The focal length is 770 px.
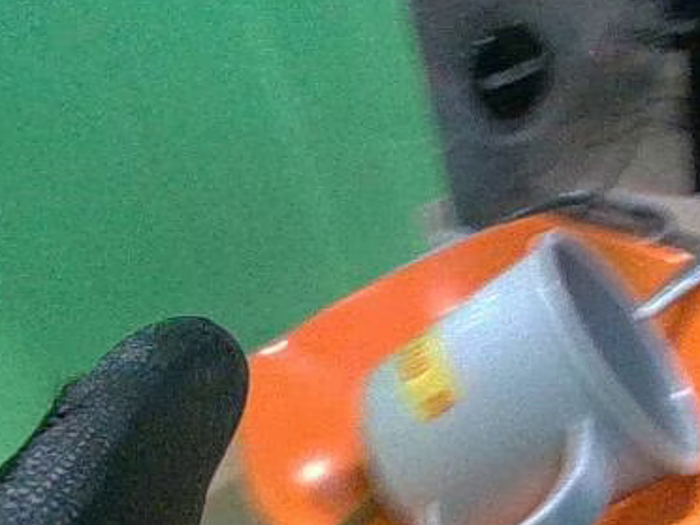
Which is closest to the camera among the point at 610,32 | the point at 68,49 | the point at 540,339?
the point at 540,339

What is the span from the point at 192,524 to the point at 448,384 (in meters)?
0.14

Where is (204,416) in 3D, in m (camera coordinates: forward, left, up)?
(0.086, 0.016, -0.017)

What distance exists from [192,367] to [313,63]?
334 millimetres

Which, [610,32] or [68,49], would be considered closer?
[68,49]

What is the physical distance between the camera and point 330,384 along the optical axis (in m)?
0.30

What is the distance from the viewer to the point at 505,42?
807 millimetres

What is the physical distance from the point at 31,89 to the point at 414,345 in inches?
8.19

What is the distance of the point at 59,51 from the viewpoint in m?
0.34

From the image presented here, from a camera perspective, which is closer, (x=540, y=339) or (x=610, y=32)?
(x=540, y=339)

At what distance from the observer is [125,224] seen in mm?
376

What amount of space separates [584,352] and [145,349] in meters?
0.14

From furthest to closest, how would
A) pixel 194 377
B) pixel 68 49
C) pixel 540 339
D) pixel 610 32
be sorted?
pixel 610 32 → pixel 68 49 → pixel 540 339 → pixel 194 377

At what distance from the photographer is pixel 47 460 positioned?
67 millimetres

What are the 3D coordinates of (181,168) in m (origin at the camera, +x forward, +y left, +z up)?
(0.381, 0.081, 0.045)

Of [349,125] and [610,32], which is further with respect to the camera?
[610,32]

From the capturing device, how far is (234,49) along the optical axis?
0.38 meters

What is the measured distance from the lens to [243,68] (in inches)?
15.04

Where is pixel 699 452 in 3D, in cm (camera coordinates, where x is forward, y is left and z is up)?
(22.2, -10.5, -5.7)

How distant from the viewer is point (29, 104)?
34.2 cm

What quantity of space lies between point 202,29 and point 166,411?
31.9cm

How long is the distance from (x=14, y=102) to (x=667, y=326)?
288 millimetres

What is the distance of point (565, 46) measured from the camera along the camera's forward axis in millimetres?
837
